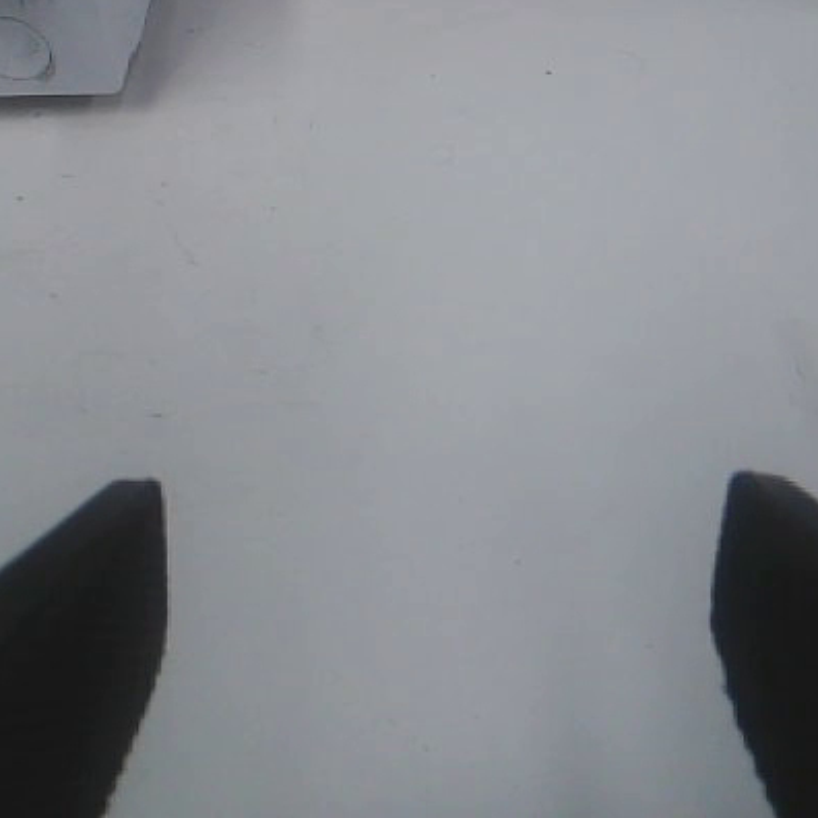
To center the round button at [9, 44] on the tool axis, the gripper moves 194 mm to the left and 3 mm up.
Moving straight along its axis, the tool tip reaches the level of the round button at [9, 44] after 398 mm.
